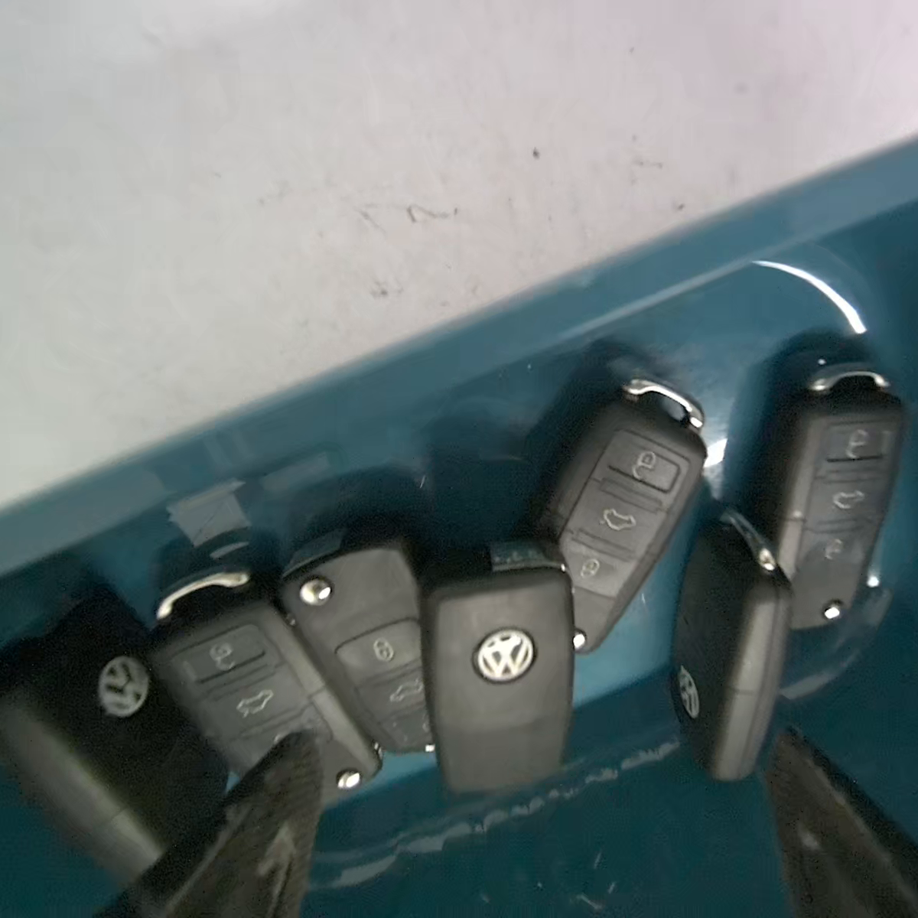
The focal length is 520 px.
If a printed copy of the photo were rotated by 180 degrees once, where would the car key at column 618, row 505 be, left or right?
left
Which direction would be a mistaken instruction for sliding from the slim fob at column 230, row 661 over to the car key at column 618, row 505 in this image, right or left?
left
Reading the picture downward from its upper edge, which comes last, the car key at column 618, row 505 or the slim fob?
the slim fob
Were the photo printed and hung upside down on a wall, which of the slim fob or the car key at column 618, row 505 would be seen nearer the floor?
the car key
Which side of the slim fob do I nudge, left or right, so it ends up closer to the middle of the image?
left
